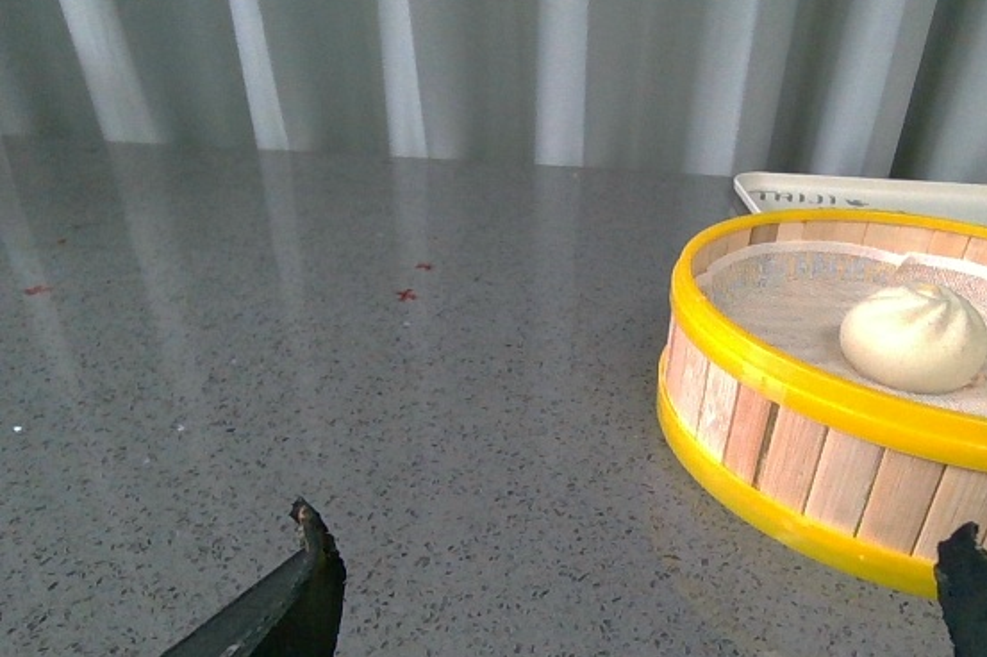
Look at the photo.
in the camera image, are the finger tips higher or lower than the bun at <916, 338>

lower

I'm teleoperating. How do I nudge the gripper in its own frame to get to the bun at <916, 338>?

12.9 cm to the right, 4.6 cm down, 18.2 cm forward

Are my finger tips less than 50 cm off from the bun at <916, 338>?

yes

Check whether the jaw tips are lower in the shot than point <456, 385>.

yes

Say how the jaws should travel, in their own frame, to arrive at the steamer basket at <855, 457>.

8.0 cm to the right, 5.4 cm down, 10.8 cm forward

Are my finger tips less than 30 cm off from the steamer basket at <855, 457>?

yes

